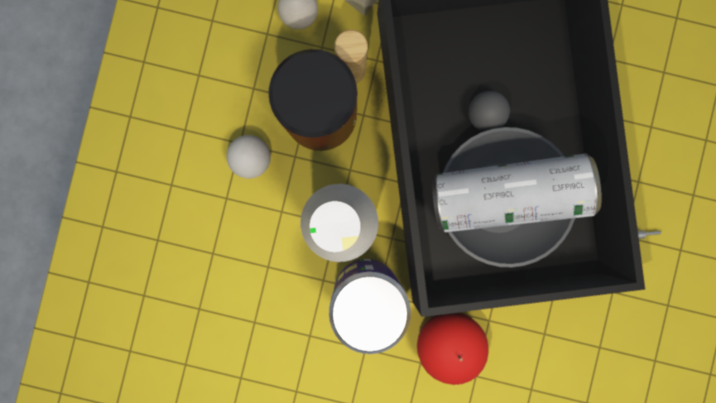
Of pixel (451, 316) and the can near (368, 307), the camera is closer to the can near (368, 307).
Between pixel (12, 4) and pixel (430, 230), the one that comes first in depth is pixel (430, 230).
The range from the camera to the cylinder near (353, 52) is 18 inches.
The ball near (488, 111) appears at a camera distance of 20 inches.
The ball near (488, 111) and the can near (368, 307) are 9 inches apart.
